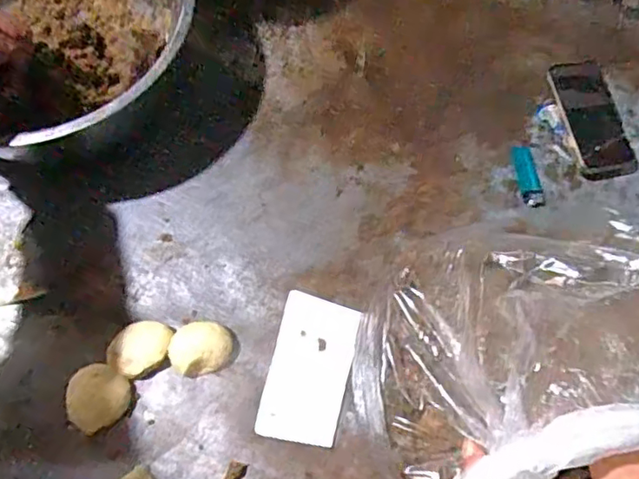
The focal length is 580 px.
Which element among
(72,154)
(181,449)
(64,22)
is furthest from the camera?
(64,22)

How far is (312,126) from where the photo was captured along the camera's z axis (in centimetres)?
74.2

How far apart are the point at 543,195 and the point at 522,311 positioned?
350 millimetres

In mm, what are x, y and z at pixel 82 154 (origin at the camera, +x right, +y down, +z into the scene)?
(-266, -96, 653)

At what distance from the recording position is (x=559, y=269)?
43.4 centimetres

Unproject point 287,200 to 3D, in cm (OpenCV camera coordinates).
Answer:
(-3.8, -4.7, 68.9)

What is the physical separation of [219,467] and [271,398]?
84mm

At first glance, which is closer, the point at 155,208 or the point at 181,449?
the point at 181,449

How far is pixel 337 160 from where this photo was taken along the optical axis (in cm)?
72.2

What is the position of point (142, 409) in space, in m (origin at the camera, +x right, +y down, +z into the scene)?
(-0.179, 0.172, 0.588)

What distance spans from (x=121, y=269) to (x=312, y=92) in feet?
1.089

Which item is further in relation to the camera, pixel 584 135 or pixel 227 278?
pixel 584 135

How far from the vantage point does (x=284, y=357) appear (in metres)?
0.617

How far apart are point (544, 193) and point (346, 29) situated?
0.354 metres

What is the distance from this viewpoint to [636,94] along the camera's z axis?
797mm

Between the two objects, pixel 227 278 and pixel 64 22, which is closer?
pixel 227 278

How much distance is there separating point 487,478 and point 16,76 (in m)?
0.580

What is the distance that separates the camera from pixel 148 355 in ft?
1.949

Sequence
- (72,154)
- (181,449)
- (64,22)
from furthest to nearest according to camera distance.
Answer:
(64,22) > (72,154) > (181,449)

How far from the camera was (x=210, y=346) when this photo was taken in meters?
0.611

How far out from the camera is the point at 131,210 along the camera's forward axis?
26.26 inches

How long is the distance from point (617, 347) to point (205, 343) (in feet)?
1.291

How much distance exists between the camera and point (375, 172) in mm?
721
